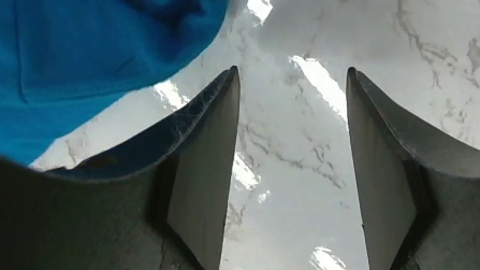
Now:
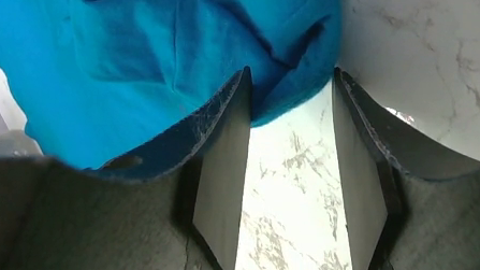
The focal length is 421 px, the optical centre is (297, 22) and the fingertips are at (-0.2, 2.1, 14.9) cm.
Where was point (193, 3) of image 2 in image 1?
out of view
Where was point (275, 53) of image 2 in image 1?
[150, 8]
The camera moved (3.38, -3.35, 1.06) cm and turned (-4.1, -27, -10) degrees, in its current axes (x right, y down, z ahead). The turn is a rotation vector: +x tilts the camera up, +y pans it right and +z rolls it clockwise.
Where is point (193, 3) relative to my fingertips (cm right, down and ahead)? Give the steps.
Same point in image 1: out of view, so can't triangulate
Estimated depth ~ 17.9 cm
Right of the camera = (x - centre x) * depth / focal length = (193 - 297) * 17.9 / 421 = -4.4 cm
Down from the camera = (y - centre y) * depth / focal length = (3 - 22) * 17.9 / 421 = -0.8 cm
Offset = (right, down, depth) - fingertips = (-4.4, -0.8, 17.9) - (-0.2, 2.1, 14.9) = (-4.2, -2.9, 3.0) cm
Would closing now pinch that exact spot? no
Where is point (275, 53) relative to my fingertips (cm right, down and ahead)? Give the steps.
Same point in image 1: (150, 8)
Lens distortion: small
Without the rotation = (150, 8) rotated by (4.1, 27, 10) degrees = (360, -29)
Shift in x = 360 - 275 = 85 px
Pixels from centre = 360 - 297 = 63 px
Depth = (focal length * move right - pixels from centre * move ahead) / shift = (421 * 3.38 - 63 * 1.06) / 85 = (1422.98 - 66.78) / 85 = 1356.2 / 85 = 16.0 cm
Right of the camera = (x - centre x) * depth / focal length = (275 - 297) * 16.0 / 421 = -0.8 cm
Down from the camera = (y - centre y) * depth / focal length = (53 - 22) * 16.0 / 421 = 1.2 cm
Offset = (right, down, depth) - fingertips = (-0.8, 1.2, 16.0) - (-0.2, 2.1, 14.9) = (-0.6, -0.9, 1.1) cm
Would closing now pinch that exact spot? maybe
